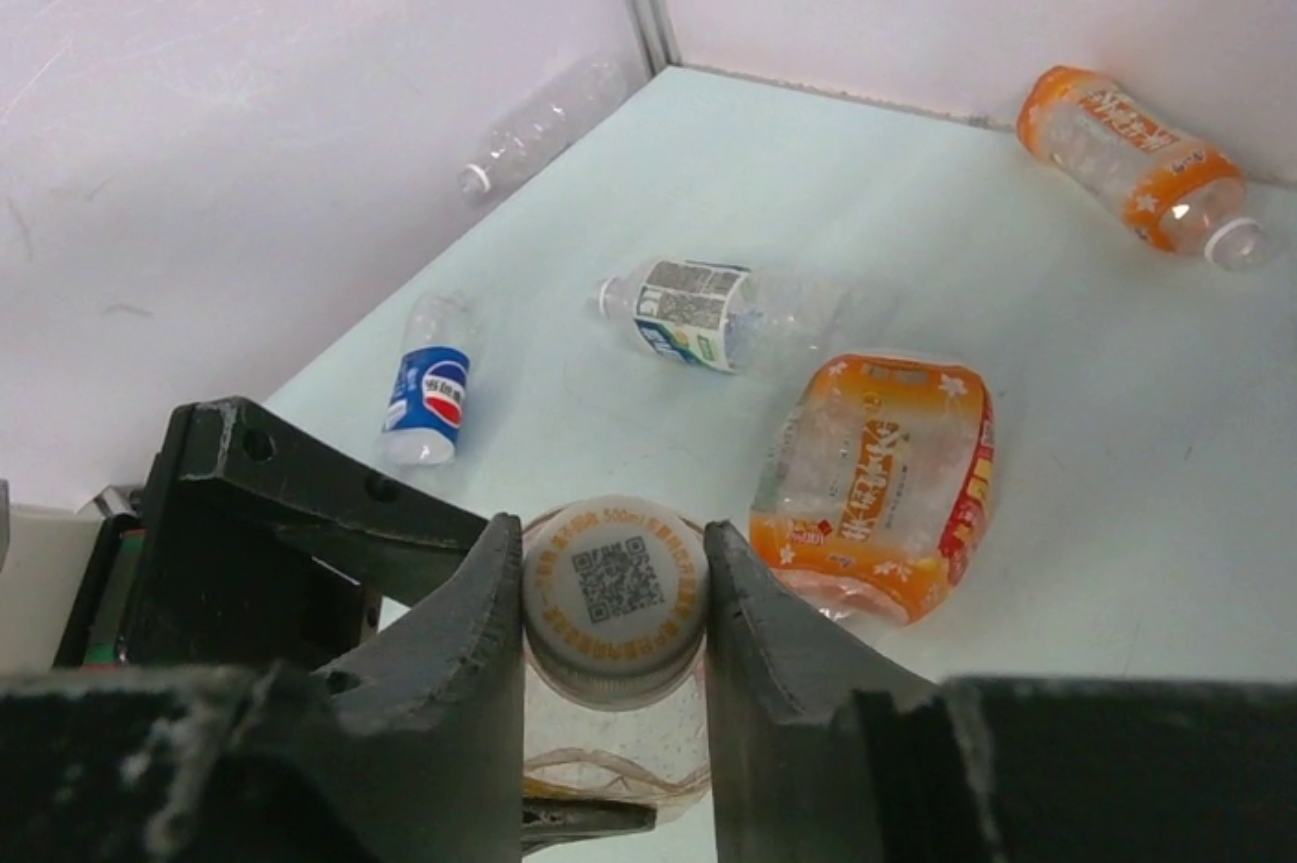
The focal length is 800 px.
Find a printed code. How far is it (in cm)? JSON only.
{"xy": [617, 576], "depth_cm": 12.0}
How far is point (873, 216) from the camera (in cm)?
63.5
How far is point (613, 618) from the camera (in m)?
0.117
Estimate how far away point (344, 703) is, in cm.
7.0
